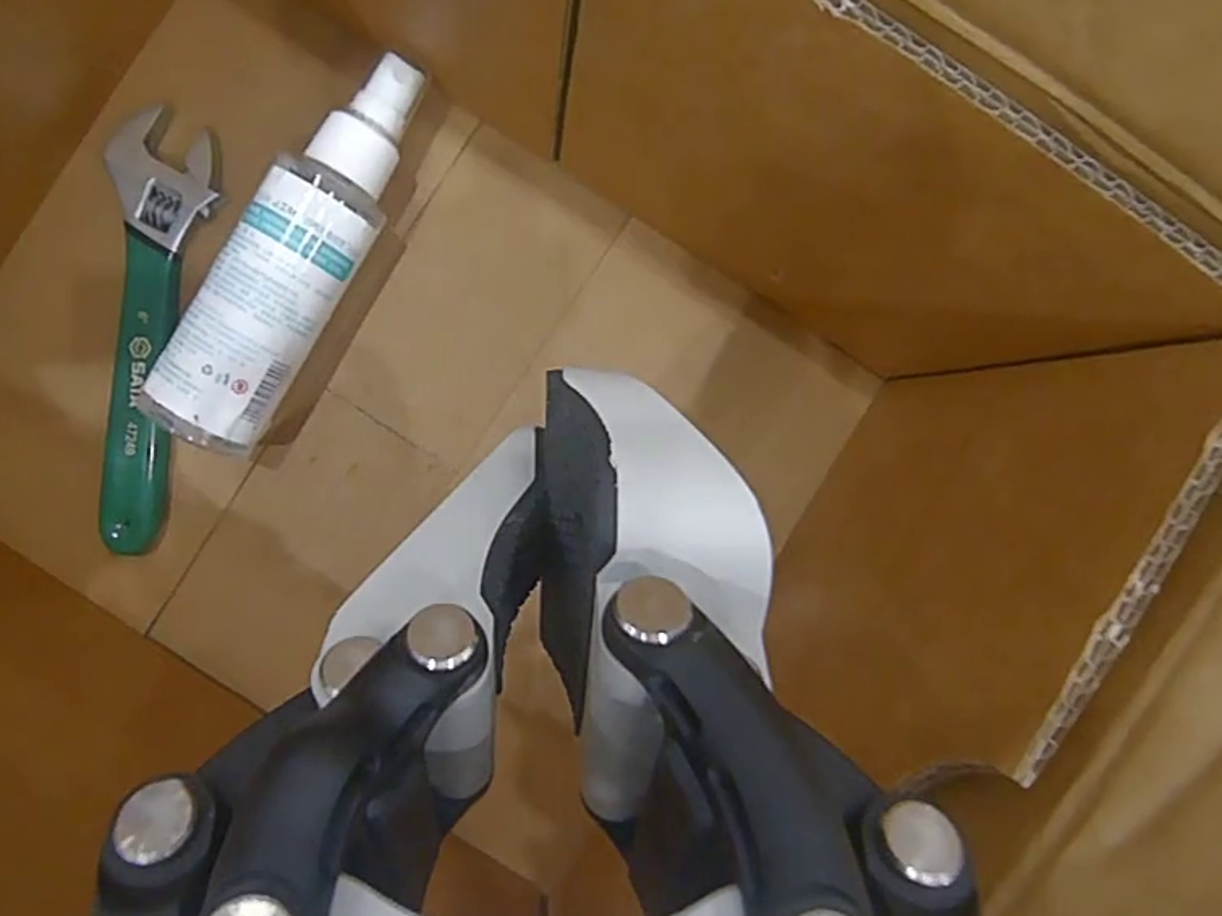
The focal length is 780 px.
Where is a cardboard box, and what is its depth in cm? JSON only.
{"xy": [968, 54], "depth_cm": 12.1}
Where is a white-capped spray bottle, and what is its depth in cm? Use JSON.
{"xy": [300, 238], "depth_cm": 23.7}
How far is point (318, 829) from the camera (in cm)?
6.8
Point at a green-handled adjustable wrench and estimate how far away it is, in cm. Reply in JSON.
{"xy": [164, 196], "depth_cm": 26.5}
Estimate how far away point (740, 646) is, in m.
0.089
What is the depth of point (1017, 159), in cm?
13.4
